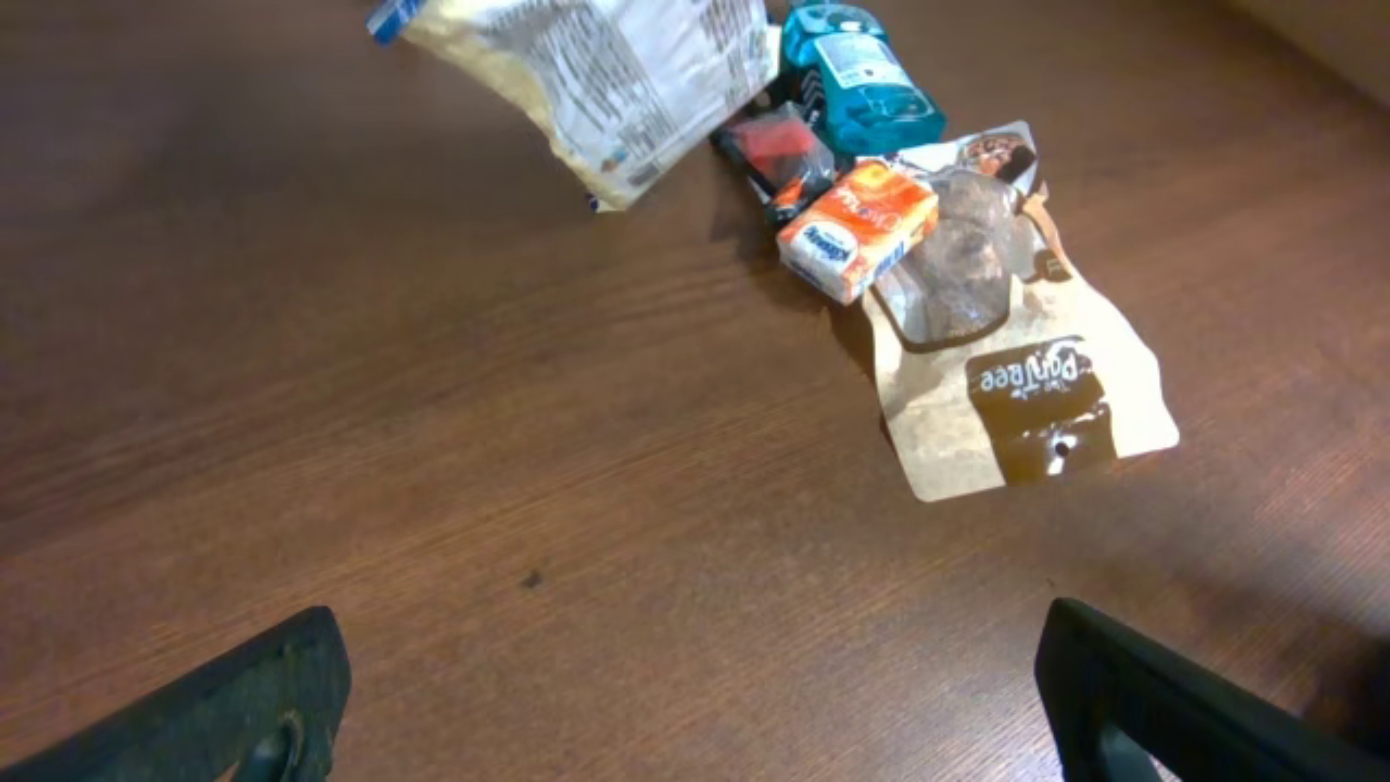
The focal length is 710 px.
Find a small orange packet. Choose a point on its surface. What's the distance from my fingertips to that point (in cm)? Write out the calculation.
Where the fingertips would meet: at (688, 642), depth ≈ 9.5 cm
Small orange packet: at (872, 218), depth ≈ 37.5 cm
Ahead = object depth - fingertip depth = 37.5 - 9.5 = 28.0 cm
Right of the fingertips ≈ 9.5 cm
Down from the fingertips ≈ -12.6 cm
Total distance = sqrt(ahead^2 + right^2 + down^2) = sqrt(28.0^2 + 9.5^2 + (-12.6)^2) = 32.1 cm
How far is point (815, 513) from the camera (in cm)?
32.1
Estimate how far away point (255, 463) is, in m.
0.28
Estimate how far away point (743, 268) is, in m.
0.40
